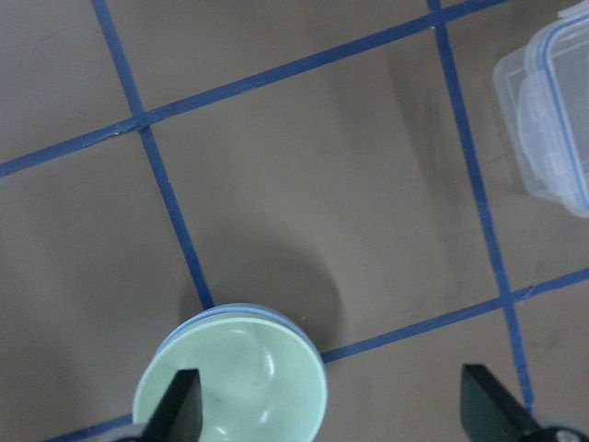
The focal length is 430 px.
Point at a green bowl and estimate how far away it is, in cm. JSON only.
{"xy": [231, 381], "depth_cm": 35.5}
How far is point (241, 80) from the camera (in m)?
0.330
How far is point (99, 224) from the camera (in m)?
0.347
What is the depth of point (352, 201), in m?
0.348
